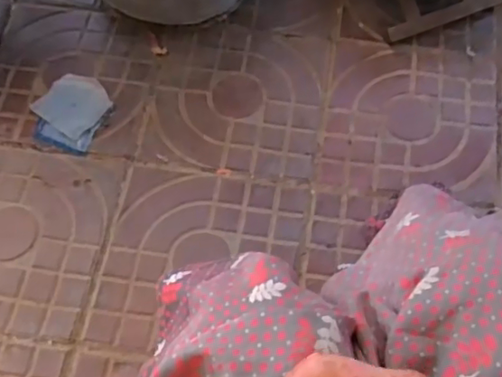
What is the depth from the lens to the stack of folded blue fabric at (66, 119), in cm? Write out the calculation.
Edges: (92, 77), (52, 146)
Physical span across the line of sight ≈ 13.6 cm
Span in the image = √((92 - 52)² + (146 - 77)²) = 80 px
Focal length ≈ 590 px
Distance from the camera = focal length × physical span / span in the image = 590 × 13.6 / 80 = 100.3 cm
